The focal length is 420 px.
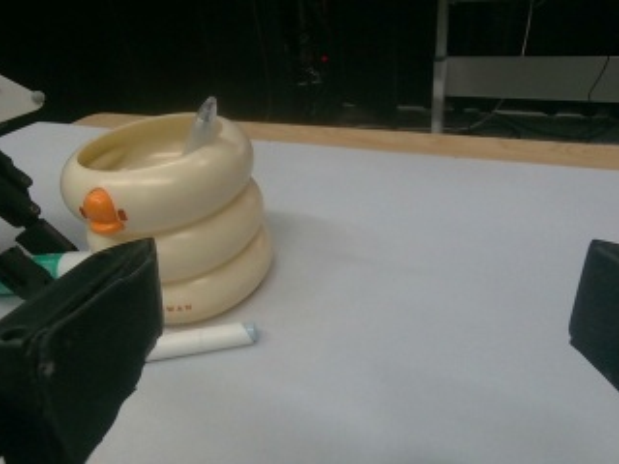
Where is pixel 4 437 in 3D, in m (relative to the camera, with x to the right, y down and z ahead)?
(-0.042, 0.028, 0.059)

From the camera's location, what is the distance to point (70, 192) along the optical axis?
20.6cm

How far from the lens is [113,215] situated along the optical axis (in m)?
0.194

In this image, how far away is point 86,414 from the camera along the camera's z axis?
0.064 m

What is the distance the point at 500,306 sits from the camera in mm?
231

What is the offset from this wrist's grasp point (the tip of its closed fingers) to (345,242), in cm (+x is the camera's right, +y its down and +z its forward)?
(1.3, 0.1, 18.5)

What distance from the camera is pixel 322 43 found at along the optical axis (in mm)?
1850

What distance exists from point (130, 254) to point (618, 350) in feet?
0.291

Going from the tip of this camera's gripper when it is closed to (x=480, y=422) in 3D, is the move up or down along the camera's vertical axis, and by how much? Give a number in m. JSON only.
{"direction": "down", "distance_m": 0.076}

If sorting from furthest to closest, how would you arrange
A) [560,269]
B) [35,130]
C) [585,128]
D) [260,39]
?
1. [585,128]
2. [260,39]
3. [35,130]
4. [560,269]

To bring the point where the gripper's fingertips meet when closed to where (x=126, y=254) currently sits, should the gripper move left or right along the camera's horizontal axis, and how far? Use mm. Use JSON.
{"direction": "left", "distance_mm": 46}

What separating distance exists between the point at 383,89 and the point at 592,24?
82.4 cm

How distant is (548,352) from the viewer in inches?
7.98

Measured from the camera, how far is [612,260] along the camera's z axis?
7.2 cm

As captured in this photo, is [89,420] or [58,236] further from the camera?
[58,236]

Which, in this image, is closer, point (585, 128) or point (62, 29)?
point (62, 29)

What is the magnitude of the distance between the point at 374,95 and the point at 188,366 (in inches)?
72.18

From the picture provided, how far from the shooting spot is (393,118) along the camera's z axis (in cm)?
190.0

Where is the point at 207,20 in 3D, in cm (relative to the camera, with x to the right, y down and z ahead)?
(-36.2, -75.7, 150.7)

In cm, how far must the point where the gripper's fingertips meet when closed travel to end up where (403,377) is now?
11.6

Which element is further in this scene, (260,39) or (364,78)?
(364,78)

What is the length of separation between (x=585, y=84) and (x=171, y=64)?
1.466 m

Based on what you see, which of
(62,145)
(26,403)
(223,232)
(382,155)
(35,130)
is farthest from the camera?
(35,130)

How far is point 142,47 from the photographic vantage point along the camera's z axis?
4.899 feet

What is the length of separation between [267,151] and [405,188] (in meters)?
0.163

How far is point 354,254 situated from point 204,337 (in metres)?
0.112

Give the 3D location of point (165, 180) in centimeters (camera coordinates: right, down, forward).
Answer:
(-6.7, -2.4, 19.7)
